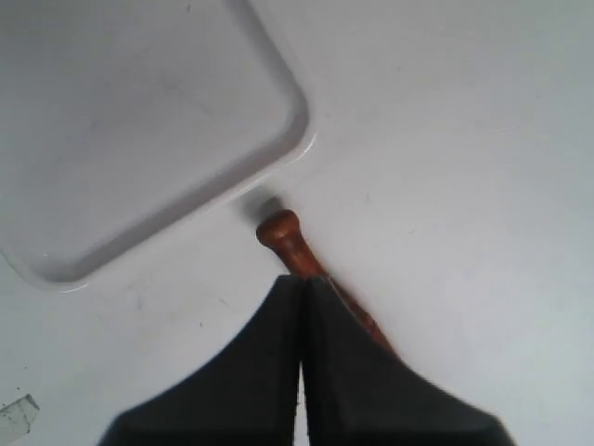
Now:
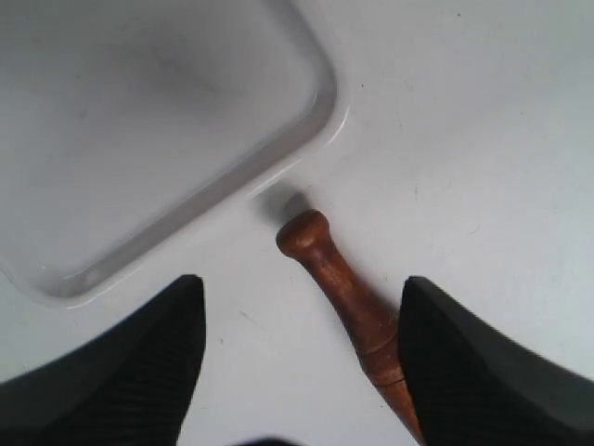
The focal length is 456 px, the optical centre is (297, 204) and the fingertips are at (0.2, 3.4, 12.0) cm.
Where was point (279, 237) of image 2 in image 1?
[258, 230]
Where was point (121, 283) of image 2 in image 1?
[114, 271]
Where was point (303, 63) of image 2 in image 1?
[281, 95]
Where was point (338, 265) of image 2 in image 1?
[306, 254]
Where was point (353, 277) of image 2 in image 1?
[317, 265]
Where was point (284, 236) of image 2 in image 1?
[262, 229]
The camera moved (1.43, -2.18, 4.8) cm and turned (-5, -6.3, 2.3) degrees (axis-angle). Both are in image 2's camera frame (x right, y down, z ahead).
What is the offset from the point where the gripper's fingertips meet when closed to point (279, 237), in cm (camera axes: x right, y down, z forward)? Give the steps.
In image 1: (258, 230)
Lens distortion: small
With the camera's turn undone = (258, 230) rotated by (5, 6.3, -2.3) degrees = (309, 191)
Parallax in y = 191 - 237 = -46 px
Pixels from centre = 191 - 204 = -13 px
Depth = (focal length * move down - pixels from centre * move ahead) / parallax = (456 * (-2.18) - (-13) * 4.8) / (-46) = (-994.08 - (-62.4)) / (-46) = -931.68 / (-46) = 20.3 cm
Right of the camera = (x - centre x) * depth / focal length = (279 - 297) * 20.3 / 456 = -0.8 cm
Down from the camera = (y - centre y) * depth / focal length = (237 - 204) * 20.3 / 456 = 1.5 cm
From the fingertips = (right, down, depth) - fingertips = (-0.8, 1.5, 20.3) - (0.2, 3.4, 12.0) = (-1.0, -1.9, 8.3) cm
Between the fingers? no
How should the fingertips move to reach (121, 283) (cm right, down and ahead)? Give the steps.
In image 1: (114, 271)
Lens distortion: small
With the camera's turn undone = (114, 271) rotated by (5, 6.3, -2.3) degrees = (173, 235)
Parallax in x = 173 - 121 = 52 px
Pixels from centre = 173 - 297 = -124 px
Depth = (focal length * move right - pixels from centre * move ahead) / parallax = (456 * 1.43 - (-124) * 4.8) / 52 = (652.08 - (-595.2)) / 52 = 1247.28 / 52 = 24.0 cm
Right of the camera = (x - centre x) * depth / focal length = (121 - 297) * 24.0 / 456 = -9.3 cm
Down from the camera = (y - centre y) * depth / focal length = (283 - 204) * 24.0 / 456 = 4.2 cm
From the fingertips = (right, down, depth) - fingertips = (-9.3, 4.2, 24.0) - (0.2, 3.4, 12.0) = (-9.5, 0.8, 12.0) cm
Between the fingers? no
